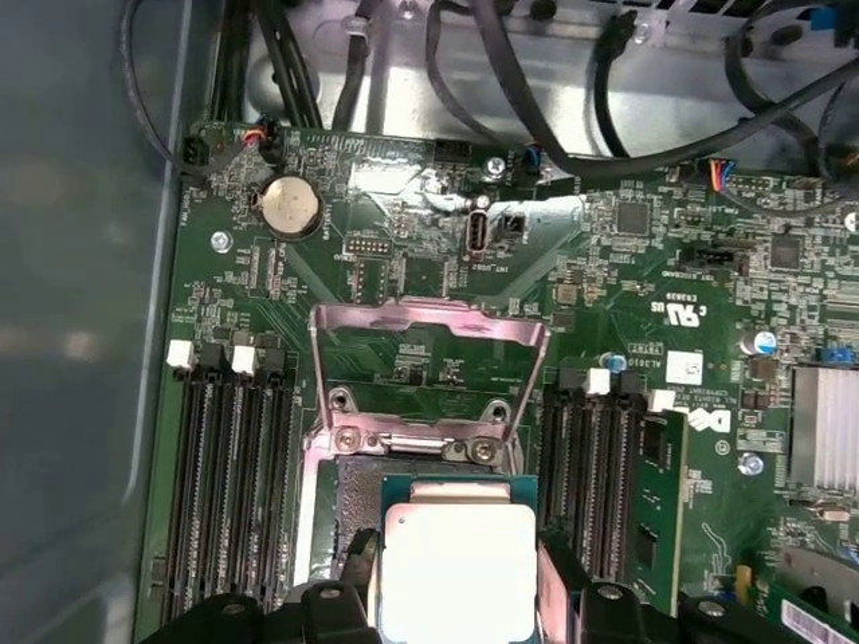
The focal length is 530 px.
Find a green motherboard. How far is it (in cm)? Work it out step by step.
Pixel: (654, 423)
Edge pixels: (163, 385), (795, 385)
Span in the image = 795 − 163 = 632 px
True span ≈ 22.6 cm
Depth = focal length × true span ÷ span in the image = 530 × 22.6 ÷ 632 = 19.0 cm
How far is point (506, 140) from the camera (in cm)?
20.7
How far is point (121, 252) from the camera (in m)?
0.16
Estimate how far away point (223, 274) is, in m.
0.19
